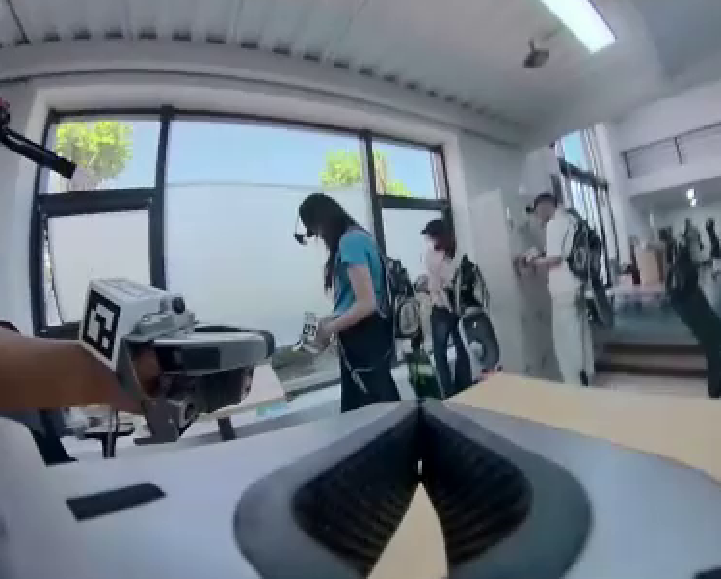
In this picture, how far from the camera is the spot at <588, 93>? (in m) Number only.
2.053
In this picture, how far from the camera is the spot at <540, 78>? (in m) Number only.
1.974
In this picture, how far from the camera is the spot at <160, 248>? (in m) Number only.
1.913
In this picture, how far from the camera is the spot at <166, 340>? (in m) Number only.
0.252
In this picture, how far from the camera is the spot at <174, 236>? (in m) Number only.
1.989
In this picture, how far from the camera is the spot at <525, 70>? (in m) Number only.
1.907
